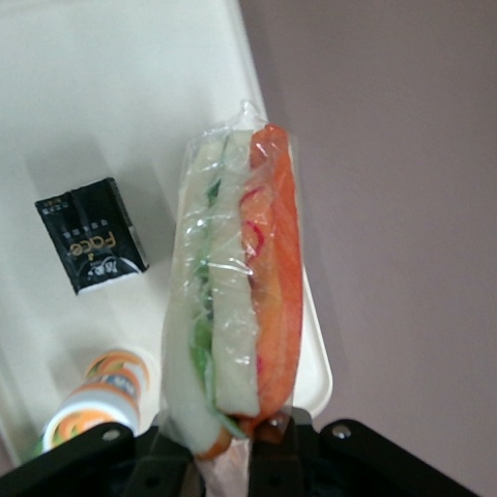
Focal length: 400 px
After trading the spots of the sandwich at (237, 280) and the orange-lidded cup at (97, 393), which way would the orange-lidded cup at (97, 393) have moved in the picture, right or left?
(a) left (b) right
(b) right
Is the sandwich at (237, 280)'s center x pixel coordinate greater than the black packet at (91, 235)'s?
(a) yes (b) no
(a) yes
In pixel coordinates where y counts downward from the top row, which of the sandwich at (237, 280) or the orange-lidded cup at (97, 393) has the smaller y value?
(a) the orange-lidded cup (b) the sandwich
(b) the sandwich
In a depth map coloured red for near and blue for far, would the sandwich at (237, 280) be redder than the black packet at (91, 235)?
(a) no (b) yes
(b) yes
Pulling the orange-lidded cup at (97, 393) to centre it in the picture: is the trailing edge its left or right side?
(a) right (b) left
(b) left
